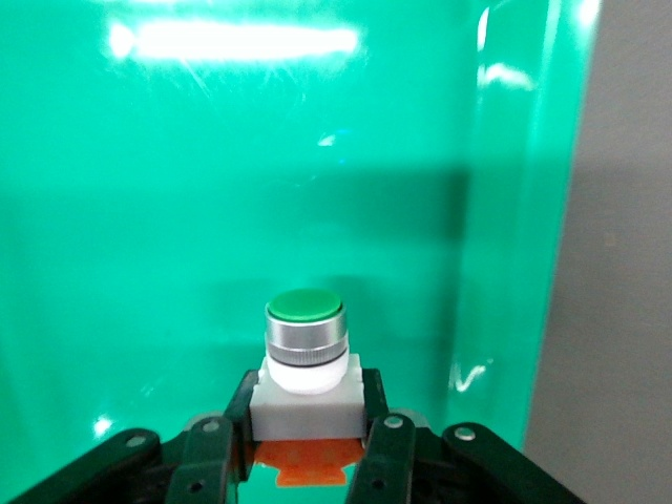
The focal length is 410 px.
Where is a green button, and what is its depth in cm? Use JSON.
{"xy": [301, 305], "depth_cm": 14.0}
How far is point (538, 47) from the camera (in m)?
0.125
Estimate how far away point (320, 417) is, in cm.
13.2
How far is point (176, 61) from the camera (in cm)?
15.4
